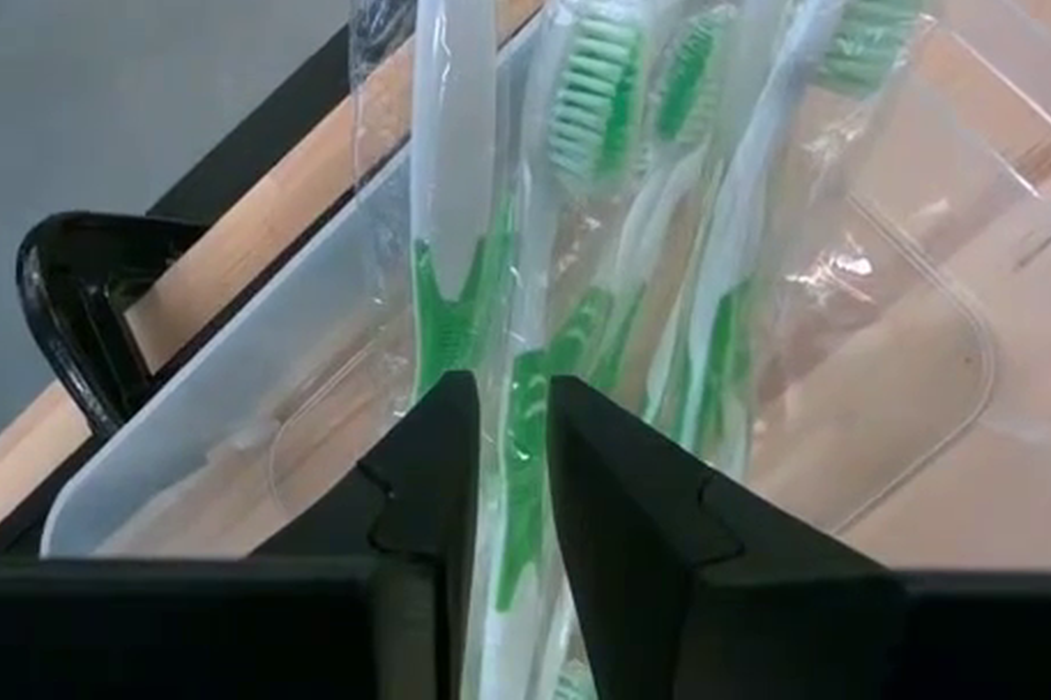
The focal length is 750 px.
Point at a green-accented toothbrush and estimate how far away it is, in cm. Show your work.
Location: (457, 219)
Endpoints: (413, 134), (494, 134)
Apparent span = 494 − 413 = 81 px
Real span ≈ 1.3 cm
Distance from the camera = focal length × real span / apparent span = 750 × 1.3 / 81 = 12.0 cm
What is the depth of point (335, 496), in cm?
7.0
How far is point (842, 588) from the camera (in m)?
0.04
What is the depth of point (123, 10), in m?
1.16
